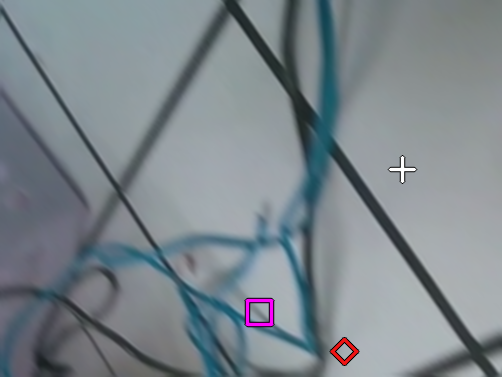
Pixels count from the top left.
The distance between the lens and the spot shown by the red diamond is 18.4 cm.
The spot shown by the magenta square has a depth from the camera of 20.7 cm.
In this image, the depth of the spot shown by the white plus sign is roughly 14.6 cm.
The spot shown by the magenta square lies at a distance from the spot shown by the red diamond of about 3.3 cm.
